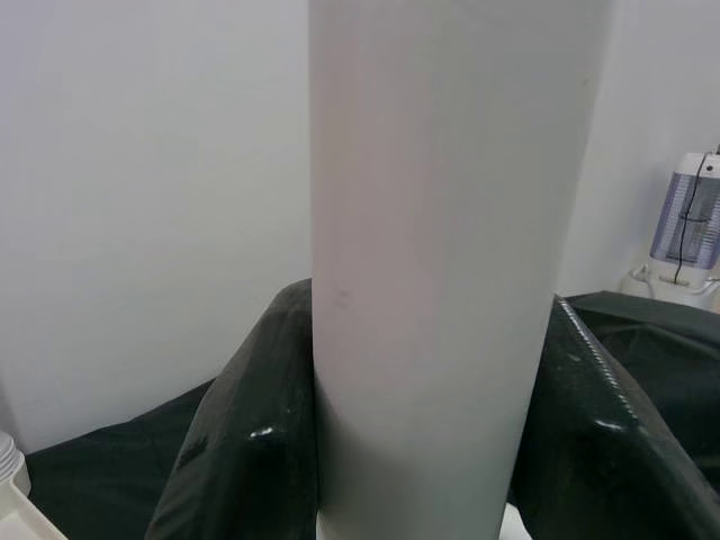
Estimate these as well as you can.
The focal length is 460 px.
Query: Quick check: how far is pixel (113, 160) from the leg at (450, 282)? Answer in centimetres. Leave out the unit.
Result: 44.3
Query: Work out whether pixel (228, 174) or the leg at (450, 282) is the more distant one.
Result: pixel (228, 174)
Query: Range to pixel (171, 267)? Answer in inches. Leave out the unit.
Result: 18.9
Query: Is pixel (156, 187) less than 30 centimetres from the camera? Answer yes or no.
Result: no
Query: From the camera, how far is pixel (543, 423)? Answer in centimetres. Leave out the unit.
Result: 6.2
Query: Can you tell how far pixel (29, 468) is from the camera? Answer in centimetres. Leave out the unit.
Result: 42.6
